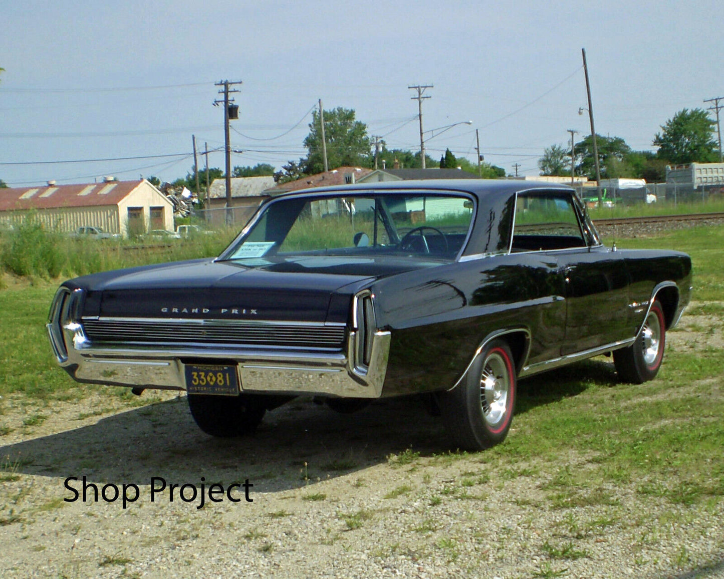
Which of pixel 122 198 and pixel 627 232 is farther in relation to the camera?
pixel 122 198

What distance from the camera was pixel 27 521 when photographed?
14.1ft

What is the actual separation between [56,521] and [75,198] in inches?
2188

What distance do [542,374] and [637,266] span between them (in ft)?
4.78

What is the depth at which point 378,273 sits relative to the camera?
4734 millimetres

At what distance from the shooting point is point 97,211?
173 ft

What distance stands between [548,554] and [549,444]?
5.64ft

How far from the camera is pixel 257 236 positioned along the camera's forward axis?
6.12 meters

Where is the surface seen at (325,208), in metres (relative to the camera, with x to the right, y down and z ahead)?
(-0.24, -0.55, 6.12)

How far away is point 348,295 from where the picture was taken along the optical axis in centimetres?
437

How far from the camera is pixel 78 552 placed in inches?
153

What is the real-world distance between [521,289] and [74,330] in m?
2.58

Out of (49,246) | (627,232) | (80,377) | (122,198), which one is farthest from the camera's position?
(122,198)

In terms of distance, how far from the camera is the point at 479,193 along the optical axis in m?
5.65

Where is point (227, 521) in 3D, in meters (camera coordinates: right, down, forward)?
(-0.62, 1.07, 4.20)

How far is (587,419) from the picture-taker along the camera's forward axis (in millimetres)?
5941

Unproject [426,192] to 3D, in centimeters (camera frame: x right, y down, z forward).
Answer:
(41, -62, 581)

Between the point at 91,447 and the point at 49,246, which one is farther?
the point at 49,246

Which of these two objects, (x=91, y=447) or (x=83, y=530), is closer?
(x=83, y=530)

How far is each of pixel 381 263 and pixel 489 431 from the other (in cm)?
115

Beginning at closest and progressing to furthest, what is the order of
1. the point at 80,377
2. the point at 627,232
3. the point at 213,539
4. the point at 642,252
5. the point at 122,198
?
the point at 213,539, the point at 80,377, the point at 642,252, the point at 627,232, the point at 122,198

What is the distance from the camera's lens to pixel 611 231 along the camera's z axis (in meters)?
31.1

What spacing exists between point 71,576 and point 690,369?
564 cm
